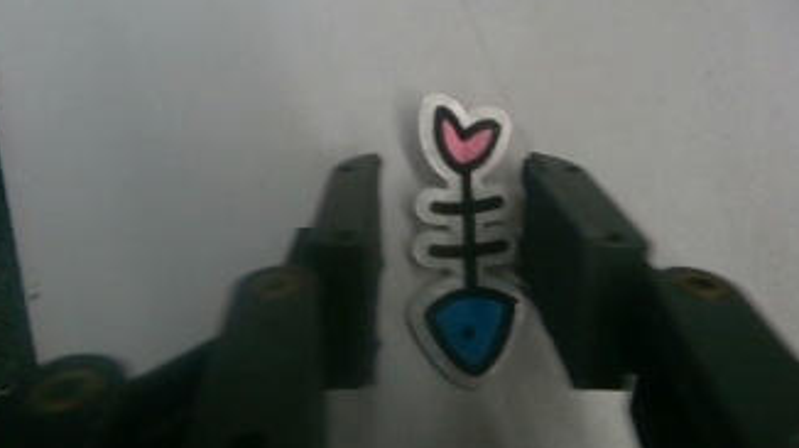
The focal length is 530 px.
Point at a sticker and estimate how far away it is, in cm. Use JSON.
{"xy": [461, 312], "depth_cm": 10.4}
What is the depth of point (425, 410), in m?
0.10
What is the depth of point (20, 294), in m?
0.11
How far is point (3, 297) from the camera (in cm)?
10.8
